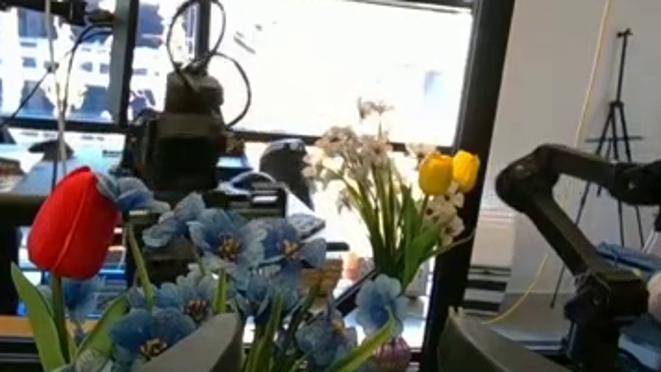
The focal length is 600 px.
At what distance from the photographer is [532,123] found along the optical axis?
3459mm

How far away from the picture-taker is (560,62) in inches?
134.20

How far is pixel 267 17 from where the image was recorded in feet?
11.175

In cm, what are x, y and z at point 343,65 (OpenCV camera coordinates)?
(6.5, -68.0, 351.2)

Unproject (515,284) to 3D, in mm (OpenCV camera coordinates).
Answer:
(1093, 590, 3605)

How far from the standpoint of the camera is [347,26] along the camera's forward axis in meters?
3.477

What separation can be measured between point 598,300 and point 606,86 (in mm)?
2909

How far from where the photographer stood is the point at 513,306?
11.921 feet

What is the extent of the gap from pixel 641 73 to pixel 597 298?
2995mm

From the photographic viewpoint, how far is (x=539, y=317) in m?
3.654

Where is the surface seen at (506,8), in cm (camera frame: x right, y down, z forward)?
(20.4, -20.6, 73.6)

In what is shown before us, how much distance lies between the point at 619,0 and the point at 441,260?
10.204 ft

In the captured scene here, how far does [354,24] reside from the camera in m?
3.480

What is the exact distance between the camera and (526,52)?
3.387 m

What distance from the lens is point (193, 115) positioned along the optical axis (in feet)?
1.914
